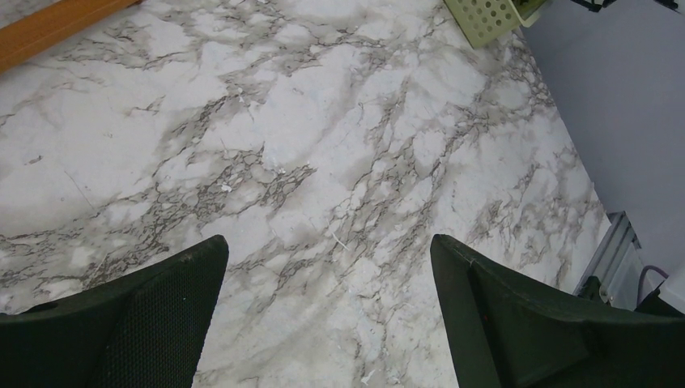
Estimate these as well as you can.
Estimate the camera's range to point 645,303.
=> approx. 18.3 inches
How much distance separates the camera from point 167,353?
=> approx. 3.8 inches
What's the spatial distance between point 275,300 and point 234,266?
=> approx. 1.9 inches
I'm trying to tell which is farther from the camera, point 500,51 or point 234,266.
=> point 500,51
Would you say point 494,169 or point 202,189 is farther from the camera?
=> point 494,169
Say the depth of point 275,300.
=> approx. 12.0 inches
